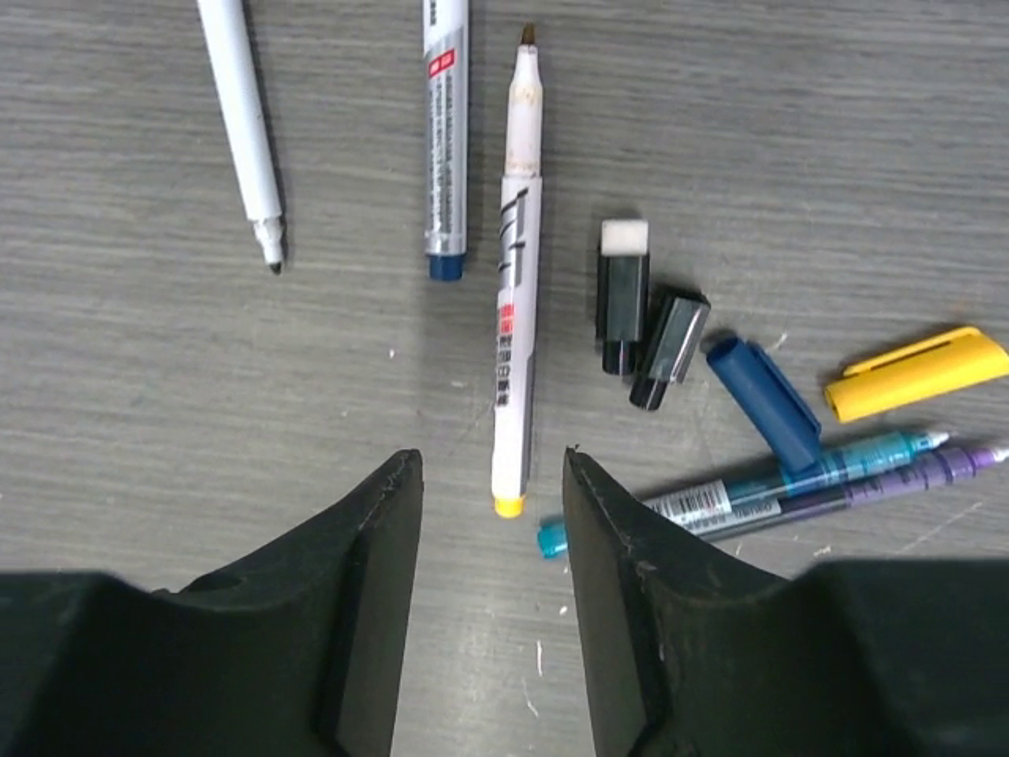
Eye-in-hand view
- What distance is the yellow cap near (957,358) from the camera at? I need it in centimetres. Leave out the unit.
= 16
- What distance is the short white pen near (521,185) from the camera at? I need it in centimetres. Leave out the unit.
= 15
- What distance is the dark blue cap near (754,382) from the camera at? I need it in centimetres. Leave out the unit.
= 16
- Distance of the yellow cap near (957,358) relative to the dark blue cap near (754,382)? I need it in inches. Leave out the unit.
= 2
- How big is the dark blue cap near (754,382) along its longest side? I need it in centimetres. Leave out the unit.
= 4
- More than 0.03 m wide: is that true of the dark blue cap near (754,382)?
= No.
